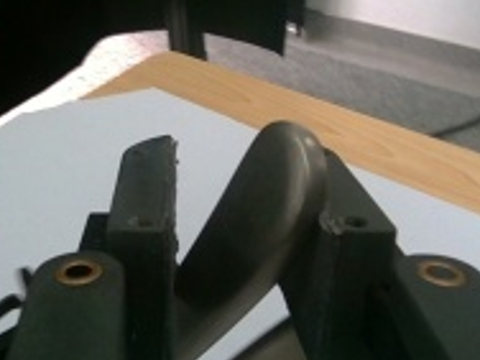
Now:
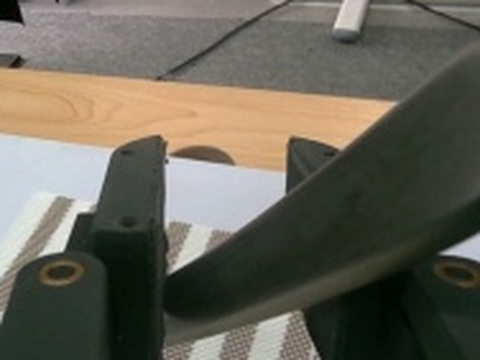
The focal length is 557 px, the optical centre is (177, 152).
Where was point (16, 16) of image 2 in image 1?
[277, 43]
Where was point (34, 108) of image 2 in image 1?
out of view
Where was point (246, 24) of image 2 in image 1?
out of view
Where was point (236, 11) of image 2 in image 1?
out of view
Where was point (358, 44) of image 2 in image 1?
out of view
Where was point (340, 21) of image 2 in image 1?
out of view
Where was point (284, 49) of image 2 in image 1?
out of view
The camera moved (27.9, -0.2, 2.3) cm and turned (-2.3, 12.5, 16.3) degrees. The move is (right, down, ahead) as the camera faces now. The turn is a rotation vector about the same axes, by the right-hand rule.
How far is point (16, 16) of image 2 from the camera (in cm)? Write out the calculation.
Match in image 1: (277, 43)
Lens distortion: small
Without the rotation = (277, 43) rotated by (2.3, -12.5, -16.3) degrees = (119, 14)
Parallax in x = 119 - 16 = 103 px
Pixels from centre = 119 - 177 = -58 px
Depth = (focal length * move right - pixels from centre * move ahead) / parallax = (557 * 27.9 - (-58) * 2.3) / 103 = (15540.3 - (-133.4)) / 103 = 15673.7 / 103 = 152.2 cm
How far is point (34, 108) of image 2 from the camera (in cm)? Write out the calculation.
Match in image 1: out of view, so can't triangulate
Estimated depth ~ 40.9 cm
